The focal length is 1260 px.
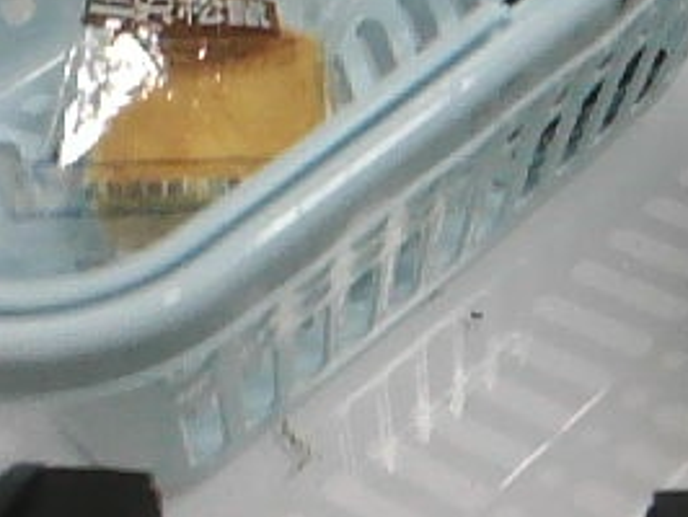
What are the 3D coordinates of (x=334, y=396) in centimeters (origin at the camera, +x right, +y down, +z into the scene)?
(-0.3, 4.5, 41.4)

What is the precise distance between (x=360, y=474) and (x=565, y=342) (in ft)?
0.27

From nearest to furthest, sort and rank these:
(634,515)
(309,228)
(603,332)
1. (309,228)
2. (634,515)
3. (603,332)

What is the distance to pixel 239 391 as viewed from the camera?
35.1cm

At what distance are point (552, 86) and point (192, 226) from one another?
0.14 m

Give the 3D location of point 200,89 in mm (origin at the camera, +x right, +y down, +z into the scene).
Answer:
(-45, -54, 406)

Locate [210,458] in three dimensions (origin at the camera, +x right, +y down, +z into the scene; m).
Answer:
(-0.040, 0.061, 0.385)

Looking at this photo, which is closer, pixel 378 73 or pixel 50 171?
pixel 50 171

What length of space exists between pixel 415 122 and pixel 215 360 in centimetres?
9.9

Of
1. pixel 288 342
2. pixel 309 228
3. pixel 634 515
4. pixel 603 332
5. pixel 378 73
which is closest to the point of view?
pixel 309 228

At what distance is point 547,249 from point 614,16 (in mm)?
181

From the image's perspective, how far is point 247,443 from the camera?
39.8 centimetres

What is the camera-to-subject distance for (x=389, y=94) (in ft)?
0.80

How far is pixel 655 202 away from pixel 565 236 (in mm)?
36

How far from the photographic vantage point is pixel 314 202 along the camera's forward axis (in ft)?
0.78

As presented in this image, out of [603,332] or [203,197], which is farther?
[603,332]

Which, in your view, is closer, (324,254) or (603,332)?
(324,254)

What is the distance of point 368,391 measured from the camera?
415mm

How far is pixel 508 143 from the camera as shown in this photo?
357mm

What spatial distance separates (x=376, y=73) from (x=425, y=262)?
0.10 meters

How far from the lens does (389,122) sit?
24.4 centimetres

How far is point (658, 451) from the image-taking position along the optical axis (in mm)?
403

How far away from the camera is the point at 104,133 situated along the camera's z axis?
0.40 m
